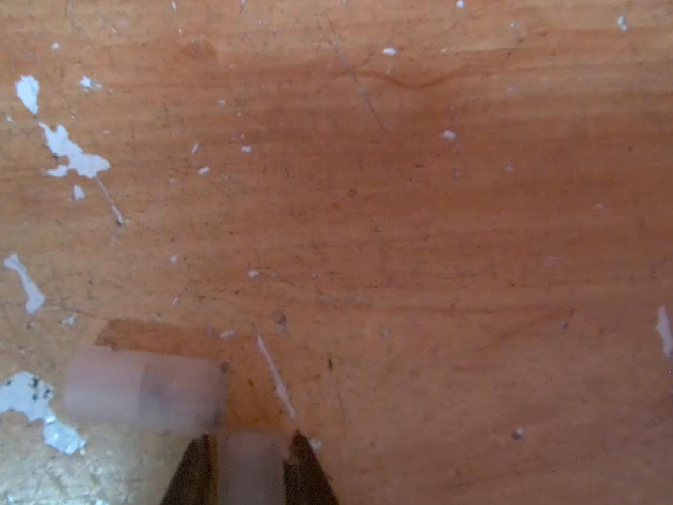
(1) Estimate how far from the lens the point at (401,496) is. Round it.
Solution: Along the camera's viewing axis, the point at (401,496) is 4 in out.
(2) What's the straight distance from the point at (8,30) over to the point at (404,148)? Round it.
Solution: The distance of the point at (8,30) from the point at (404,148) is about 4 in.
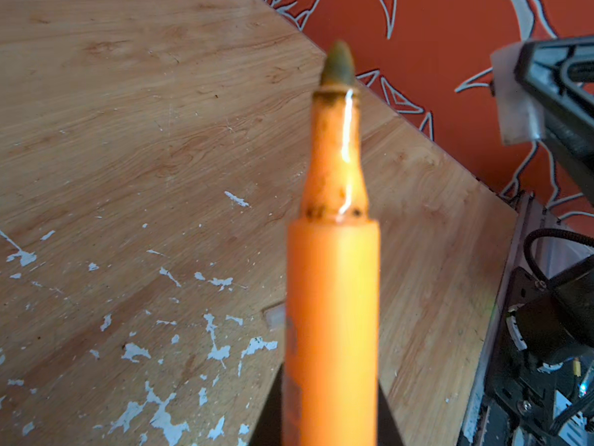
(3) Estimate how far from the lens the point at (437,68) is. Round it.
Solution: Along the camera's viewing axis, the point at (437,68) is 23 in out.
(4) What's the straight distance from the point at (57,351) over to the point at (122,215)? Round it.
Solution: The distance of the point at (57,351) from the point at (122,215) is about 4 in.
